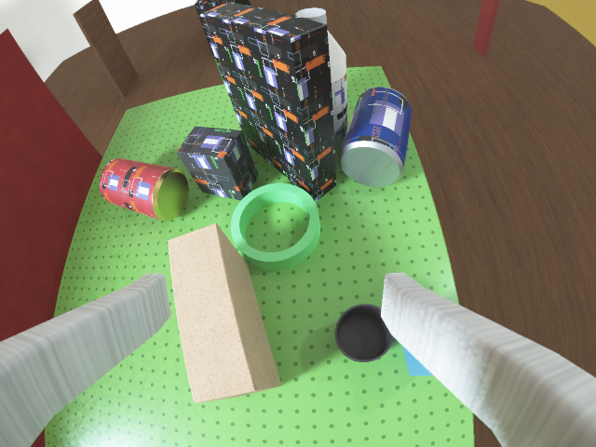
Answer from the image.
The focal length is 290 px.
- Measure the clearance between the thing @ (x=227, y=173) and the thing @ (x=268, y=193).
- 1.2 cm.
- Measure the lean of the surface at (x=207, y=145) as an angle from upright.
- 90 deg.
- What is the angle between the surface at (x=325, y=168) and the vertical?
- 0 deg.
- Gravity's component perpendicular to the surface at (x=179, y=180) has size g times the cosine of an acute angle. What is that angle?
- 90 deg.
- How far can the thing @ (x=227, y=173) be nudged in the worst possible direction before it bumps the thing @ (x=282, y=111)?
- 2.2 cm.
